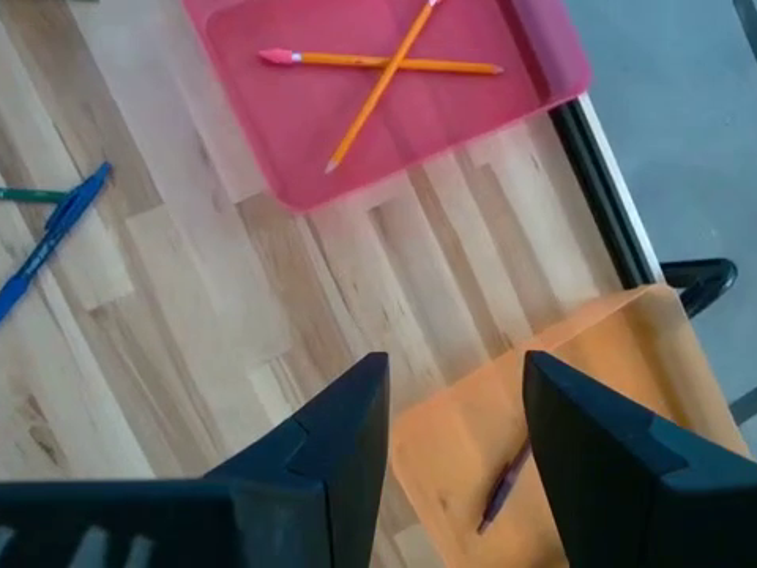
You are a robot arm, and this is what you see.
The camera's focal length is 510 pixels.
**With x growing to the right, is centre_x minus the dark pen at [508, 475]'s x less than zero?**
yes

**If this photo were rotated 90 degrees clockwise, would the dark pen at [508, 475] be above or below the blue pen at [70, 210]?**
below

